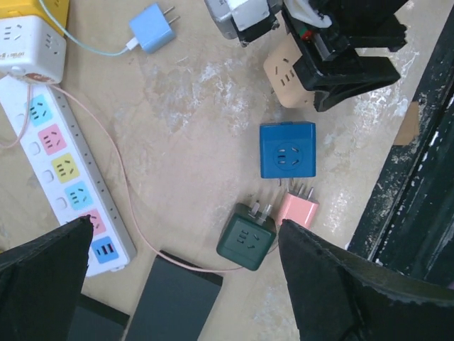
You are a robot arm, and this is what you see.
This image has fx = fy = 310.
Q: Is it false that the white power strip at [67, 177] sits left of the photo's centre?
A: No
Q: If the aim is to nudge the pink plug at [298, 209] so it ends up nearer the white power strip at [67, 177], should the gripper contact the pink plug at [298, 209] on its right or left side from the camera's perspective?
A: Right
